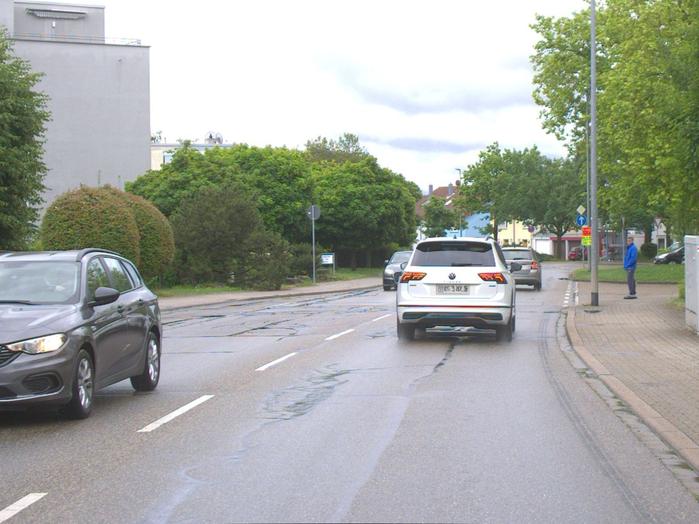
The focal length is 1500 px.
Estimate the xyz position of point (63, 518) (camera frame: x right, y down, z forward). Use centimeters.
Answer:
(-159, 142, 832)

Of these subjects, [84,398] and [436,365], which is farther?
[436,365]

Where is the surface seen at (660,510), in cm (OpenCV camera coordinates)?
(179, 142, 865)

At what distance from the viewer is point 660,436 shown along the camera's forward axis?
38.9 feet

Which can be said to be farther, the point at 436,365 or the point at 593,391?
the point at 436,365

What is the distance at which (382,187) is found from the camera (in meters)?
73.3

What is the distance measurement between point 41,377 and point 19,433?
0.54 metres

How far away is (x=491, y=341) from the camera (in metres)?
23.5

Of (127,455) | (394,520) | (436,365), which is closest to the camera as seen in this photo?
(394,520)

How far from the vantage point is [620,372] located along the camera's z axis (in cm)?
1777

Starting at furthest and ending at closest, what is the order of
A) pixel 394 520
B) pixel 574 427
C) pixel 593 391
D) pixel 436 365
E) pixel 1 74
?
pixel 1 74 > pixel 436 365 > pixel 593 391 > pixel 574 427 > pixel 394 520

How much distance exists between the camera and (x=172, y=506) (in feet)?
28.7

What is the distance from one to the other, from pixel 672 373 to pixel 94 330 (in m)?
7.36

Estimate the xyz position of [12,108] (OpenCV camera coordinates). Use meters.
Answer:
(-7.63, -3.44, 33.81)

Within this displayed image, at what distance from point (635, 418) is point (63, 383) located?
502 cm

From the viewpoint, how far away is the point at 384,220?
7277 cm

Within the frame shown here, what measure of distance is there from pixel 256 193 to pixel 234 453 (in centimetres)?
4132

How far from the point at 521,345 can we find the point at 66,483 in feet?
44.9

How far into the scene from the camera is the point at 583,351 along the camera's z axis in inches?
848

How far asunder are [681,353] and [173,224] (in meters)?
28.0

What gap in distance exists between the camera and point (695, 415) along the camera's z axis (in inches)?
520

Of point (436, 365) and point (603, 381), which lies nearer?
point (603, 381)

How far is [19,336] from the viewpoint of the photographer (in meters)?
12.8
